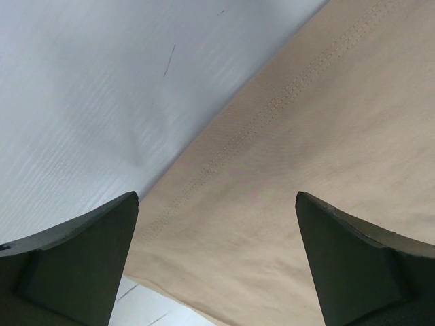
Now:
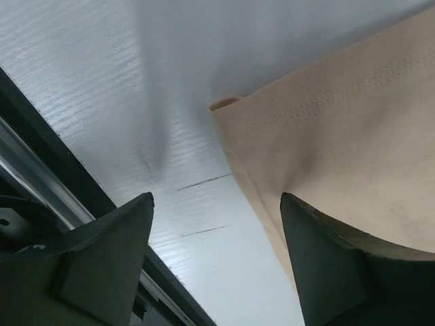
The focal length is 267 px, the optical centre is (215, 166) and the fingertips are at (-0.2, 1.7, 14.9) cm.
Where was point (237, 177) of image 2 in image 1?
[143, 284]
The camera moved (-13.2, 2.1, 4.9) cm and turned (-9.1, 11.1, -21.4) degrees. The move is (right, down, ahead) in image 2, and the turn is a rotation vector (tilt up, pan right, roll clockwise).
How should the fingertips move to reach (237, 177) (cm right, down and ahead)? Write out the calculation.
Same point in image 1: (143, 284)
Lens distortion: small
Without the rotation = (143, 284) rotated by (9.1, -11.1, 21.4) degrees = (57, 200)
Disparity in x = 57 − 237 = -180 px
Pixels from centre = 57 − 215 = -158 px
Depth = (focal length × move right − pixels from centre × move ahead) / disparity = (267 × (-13.2) − (-158) × 4.9) / (-180) = (-3524.4 − (-774.2)) / (-180) = -2750.2 / (-180) = 15.3 cm
Right of the camera = (x − centre x) × depth / focal length = (237 − 215) × 15.3 / 267 = 1.3 cm
Down from the camera = (y − centre y) × depth / focal length = (177 − 166) × 15.3 / 267 = 0.6 cm
From the fingertips = (right, down, depth) − fingertips = (1.3, 0.6, 15.3) − (-0.2, 1.7, 14.9) = (1.5, -1.1, 0.4) cm
Would the fingertips close on that exact spot? maybe
